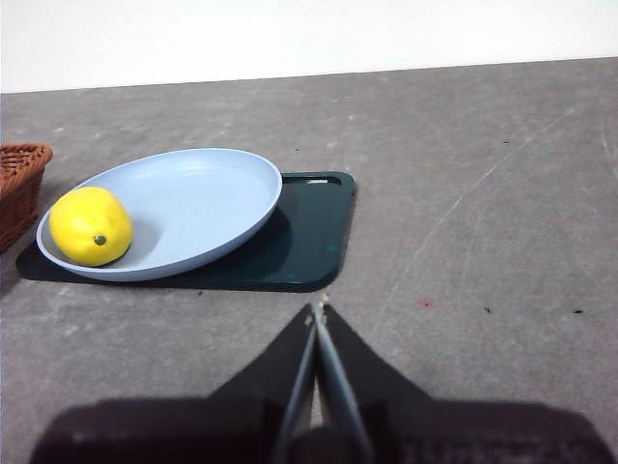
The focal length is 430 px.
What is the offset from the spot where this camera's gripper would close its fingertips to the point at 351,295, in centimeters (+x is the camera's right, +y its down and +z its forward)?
(2.4, 1.9, 16.6)

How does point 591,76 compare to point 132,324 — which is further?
point 591,76

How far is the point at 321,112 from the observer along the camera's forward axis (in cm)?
58.5

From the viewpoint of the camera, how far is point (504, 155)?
43.8cm

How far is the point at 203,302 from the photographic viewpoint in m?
0.308

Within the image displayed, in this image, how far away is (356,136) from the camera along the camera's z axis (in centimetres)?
51.2

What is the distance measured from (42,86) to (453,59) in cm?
73.4

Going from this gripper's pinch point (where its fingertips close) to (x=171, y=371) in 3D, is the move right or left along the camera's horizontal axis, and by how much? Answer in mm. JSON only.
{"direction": "left", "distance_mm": 87}

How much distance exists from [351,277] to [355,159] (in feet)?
0.618

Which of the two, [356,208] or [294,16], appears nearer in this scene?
[356,208]

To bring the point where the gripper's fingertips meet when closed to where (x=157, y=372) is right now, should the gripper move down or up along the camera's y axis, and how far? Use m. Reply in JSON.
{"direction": "down", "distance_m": 0.059}

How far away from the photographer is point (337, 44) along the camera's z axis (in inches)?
27.55

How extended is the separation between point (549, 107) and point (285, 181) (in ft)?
1.105

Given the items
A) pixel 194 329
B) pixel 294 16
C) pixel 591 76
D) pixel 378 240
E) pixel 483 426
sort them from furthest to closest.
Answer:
pixel 294 16, pixel 591 76, pixel 378 240, pixel 194 329, pixel 483 426

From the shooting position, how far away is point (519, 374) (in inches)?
9.39

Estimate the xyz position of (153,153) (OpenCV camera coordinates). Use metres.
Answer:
(-0.198, -0.094, 0.530)

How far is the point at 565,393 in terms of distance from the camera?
22.7 centimetres

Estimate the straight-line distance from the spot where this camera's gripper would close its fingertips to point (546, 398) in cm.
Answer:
16.2

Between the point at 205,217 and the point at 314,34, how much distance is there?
447 mm

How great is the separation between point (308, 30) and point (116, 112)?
1.065 ft

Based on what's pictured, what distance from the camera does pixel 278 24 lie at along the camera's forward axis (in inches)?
27.33

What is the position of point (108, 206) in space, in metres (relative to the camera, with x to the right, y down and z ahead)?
(-0.152, -0.018, 0.319)

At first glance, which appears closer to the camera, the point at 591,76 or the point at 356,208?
the point at 356,208

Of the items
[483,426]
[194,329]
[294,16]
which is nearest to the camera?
[483,426]

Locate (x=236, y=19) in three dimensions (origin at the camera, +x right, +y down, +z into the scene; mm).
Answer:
(-129, -337, 699)

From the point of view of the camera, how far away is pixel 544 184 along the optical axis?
38.9 cm

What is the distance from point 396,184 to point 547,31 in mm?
437
